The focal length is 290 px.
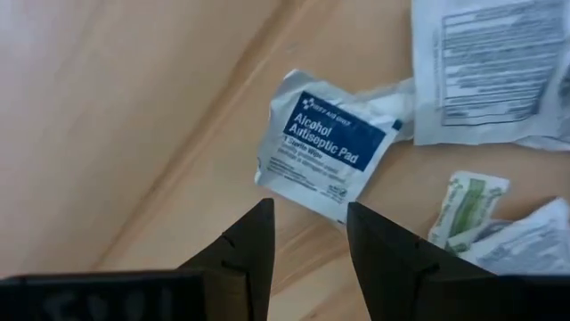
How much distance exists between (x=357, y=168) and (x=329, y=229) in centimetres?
3.4

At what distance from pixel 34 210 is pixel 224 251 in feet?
0.47

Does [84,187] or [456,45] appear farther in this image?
[84,187]

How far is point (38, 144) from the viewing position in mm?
135

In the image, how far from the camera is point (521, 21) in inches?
3.60

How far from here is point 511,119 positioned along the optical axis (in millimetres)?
104

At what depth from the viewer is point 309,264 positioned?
141mm

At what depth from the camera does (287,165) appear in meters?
0.12

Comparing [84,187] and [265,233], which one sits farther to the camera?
[84,187]

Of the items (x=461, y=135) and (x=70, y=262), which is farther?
(x=70, y=262)

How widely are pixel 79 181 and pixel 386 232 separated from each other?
14.2 centimetres

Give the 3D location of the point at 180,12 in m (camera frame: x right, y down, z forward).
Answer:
(-0.041, -0.058, 0.110)

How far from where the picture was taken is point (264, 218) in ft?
0.29

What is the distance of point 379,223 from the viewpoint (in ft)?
0.28

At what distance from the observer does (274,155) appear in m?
0.12

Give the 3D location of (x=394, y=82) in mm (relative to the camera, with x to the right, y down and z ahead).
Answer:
(41, -31, 110)

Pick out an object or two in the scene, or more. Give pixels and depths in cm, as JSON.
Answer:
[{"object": "alcohol pad sachet", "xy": [325, 147], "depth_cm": 11.7}]

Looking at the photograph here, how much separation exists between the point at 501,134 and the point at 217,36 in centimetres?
11.4
